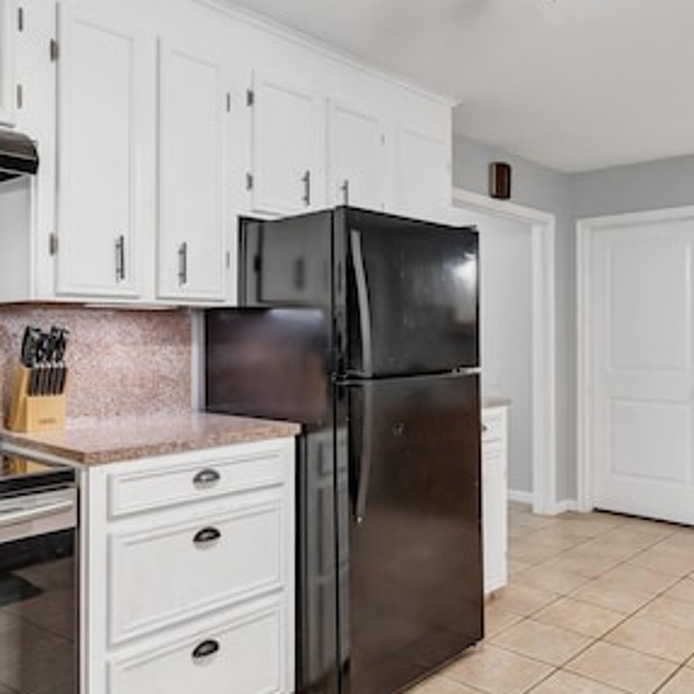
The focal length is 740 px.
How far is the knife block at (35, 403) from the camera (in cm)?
230.3
